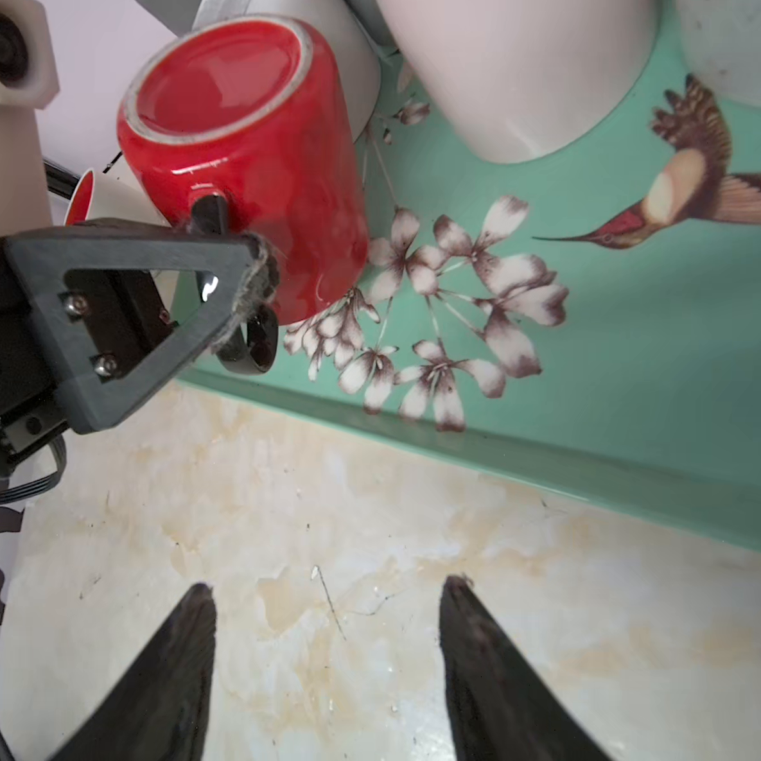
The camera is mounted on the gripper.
sideways and vertical correction to aim the gripper at the green tray located at (x=727, y=323)? I need it in mm. Just the number. Positive means right and down. Answer: 123, -38
How far ahead of the fingertips, in the direction they point, is the green tray located at (x=727, y=323)? I need it in mm. Just the number. Answer: 62
How far forward must the end effector still travel before its fingertips draw level with the red mug located at (x=252, y=144)? I need it in mm. Just the number. Answer: 95
how much do we translate the arm in the plane normal to the approach direction to target the red mug located at (x=252, y=144)
I need it in mm. Just the number. Count right and down as positive. Answer: -26, -84
